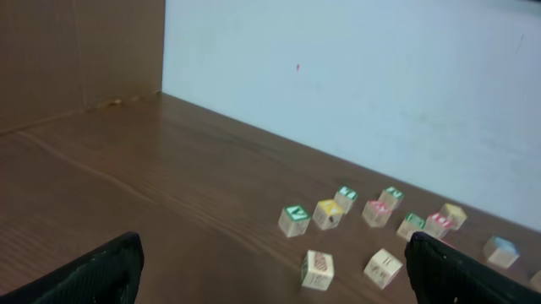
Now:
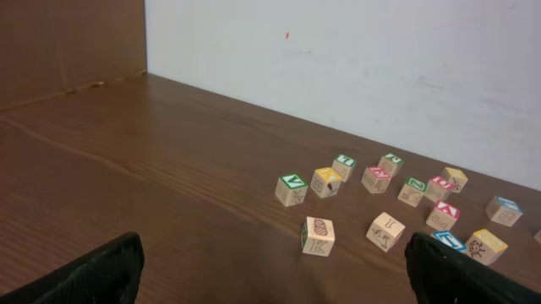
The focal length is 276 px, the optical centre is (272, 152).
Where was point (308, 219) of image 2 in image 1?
[309, 253]
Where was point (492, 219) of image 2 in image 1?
[489, 259]
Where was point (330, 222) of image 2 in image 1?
[330, 257]
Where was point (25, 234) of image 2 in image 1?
[43, 253]
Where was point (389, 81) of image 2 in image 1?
[393, 116]
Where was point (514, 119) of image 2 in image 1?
[513, 160]
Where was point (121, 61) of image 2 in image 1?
[138, 81]
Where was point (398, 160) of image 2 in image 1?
[399, 194]
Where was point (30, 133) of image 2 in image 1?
[51, 150]
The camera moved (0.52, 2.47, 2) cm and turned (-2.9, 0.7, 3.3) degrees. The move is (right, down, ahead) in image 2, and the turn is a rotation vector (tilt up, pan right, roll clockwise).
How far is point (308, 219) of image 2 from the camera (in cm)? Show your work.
Match in image 1: (309, 253)
Lens distortion: small
Without the rotation = (309, 253) rotated by (2.9, -0.7, -3.3) degrees = (310, 235)
Parallax in y = 235 − 219 = 16 px
Pixels from centre = 235 − 152 = 83 px
Depth = (focal length × move down − pixels from centre × move ahead) ÷ parallax = (276 × 2.47 − 83 × 2) ÷ 16 = (681.72 − 166) ÷ 16 = 515.72 ÷ 16 = 32.2 cm
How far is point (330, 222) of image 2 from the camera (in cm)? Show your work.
Match in image 1: (330, 257)
Lens distortion: small
Without the rotation = (330, 257) rotated by (2.9, -0.7, -3.3) degrees = (331, 238)
Parallax in y = 238 − 222 = 16 px
Pixels from centre = 238 − 152 = 86 px
Depth = (focal length × move down − pixels from centre × move ahead) ÷ parallax = (276 × 2.47 − 86 × 2) ÷ 16 = (681.72 − 172) ÷ 16 = 509.72 ÷ 16 = 31.9 cm
